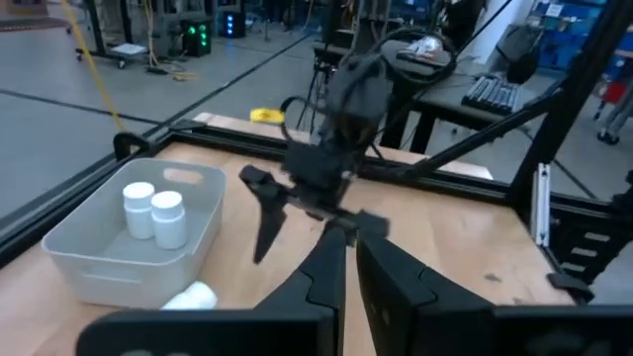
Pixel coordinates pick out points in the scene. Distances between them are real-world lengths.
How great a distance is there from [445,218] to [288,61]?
4.96m

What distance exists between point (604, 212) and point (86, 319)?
88.9 centimetres

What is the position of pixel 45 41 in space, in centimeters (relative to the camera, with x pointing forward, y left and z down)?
(429.4, 371.1, -190.1)

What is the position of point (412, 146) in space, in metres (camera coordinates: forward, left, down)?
(1.630, -0.478, -0.176)

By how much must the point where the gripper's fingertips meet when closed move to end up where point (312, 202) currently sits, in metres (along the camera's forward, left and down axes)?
(0.235, 0.018, 0.003)

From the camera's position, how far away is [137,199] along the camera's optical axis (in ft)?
1.29

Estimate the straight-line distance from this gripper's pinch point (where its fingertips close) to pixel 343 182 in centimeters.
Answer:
23.1

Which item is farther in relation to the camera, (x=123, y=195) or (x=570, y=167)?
(x=570, y=167)

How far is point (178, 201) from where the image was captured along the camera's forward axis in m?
0.41

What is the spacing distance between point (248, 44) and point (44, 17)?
296.4cm

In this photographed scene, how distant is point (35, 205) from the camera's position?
168.8 centimetres

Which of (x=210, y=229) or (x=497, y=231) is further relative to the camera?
(x=497, y=231)

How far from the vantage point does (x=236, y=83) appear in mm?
3859

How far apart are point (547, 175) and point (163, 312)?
0.71m

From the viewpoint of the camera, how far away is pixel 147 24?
160.49 inches

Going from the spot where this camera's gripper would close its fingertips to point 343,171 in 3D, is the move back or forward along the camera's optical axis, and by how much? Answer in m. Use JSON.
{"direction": "forward", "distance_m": 0.220}

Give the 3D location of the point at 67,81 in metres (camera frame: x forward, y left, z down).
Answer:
(3.189, 2.531, -1.006)

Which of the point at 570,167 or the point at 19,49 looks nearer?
the point at 570,167

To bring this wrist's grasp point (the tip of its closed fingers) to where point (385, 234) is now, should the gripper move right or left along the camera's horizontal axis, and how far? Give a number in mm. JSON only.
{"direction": "right", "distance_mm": 56}

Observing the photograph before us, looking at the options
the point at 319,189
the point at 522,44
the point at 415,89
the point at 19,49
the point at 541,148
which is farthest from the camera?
the point at 19,49

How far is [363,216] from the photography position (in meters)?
0.33

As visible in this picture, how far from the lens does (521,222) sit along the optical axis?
0.61 meters

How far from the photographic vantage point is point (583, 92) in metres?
0.52

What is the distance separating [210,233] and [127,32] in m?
4.69

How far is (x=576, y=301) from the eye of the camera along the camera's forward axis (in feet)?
1.49

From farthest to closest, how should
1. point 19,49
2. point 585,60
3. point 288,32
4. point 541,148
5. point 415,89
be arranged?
point 288,32 → point 19,49 → point 415,89 → point 541,148 → point 585,60

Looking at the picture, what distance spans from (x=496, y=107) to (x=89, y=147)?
2500 millimetres
